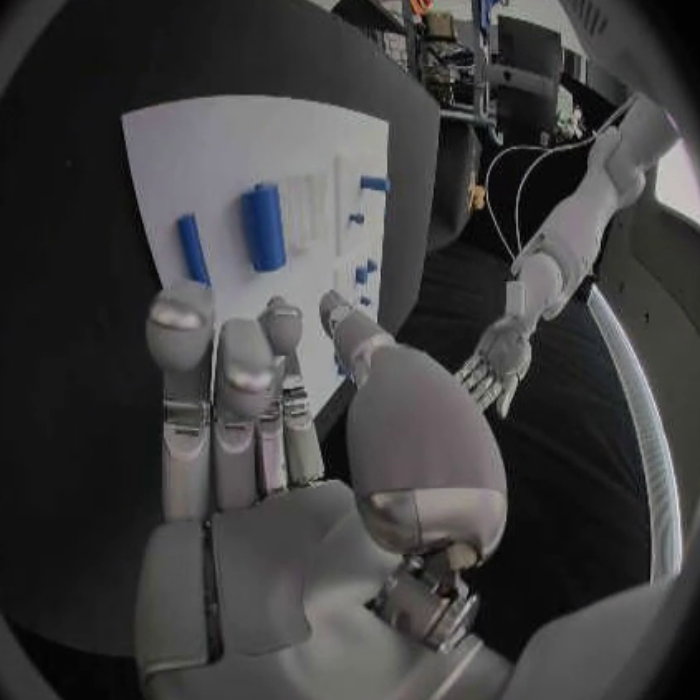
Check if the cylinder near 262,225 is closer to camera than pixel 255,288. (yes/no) Yes.
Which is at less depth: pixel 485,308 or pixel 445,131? pixel 445,131
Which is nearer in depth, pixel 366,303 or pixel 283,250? pixel 283,250
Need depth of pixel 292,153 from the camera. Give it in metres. 0.188
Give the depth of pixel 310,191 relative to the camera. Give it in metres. 0.226
